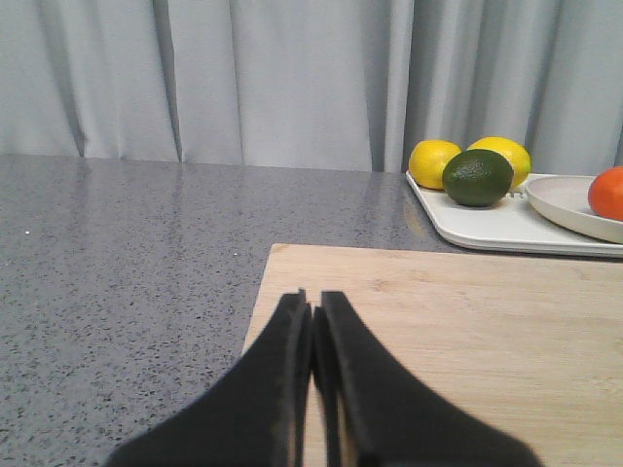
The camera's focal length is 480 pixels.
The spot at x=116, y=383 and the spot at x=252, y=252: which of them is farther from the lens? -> That would be the spot at x=252, y=252.
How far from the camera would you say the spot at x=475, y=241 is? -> About 430 mm from the camera.
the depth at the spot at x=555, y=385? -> The depth is 240 mm.
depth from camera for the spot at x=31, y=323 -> It's 291 mm away.
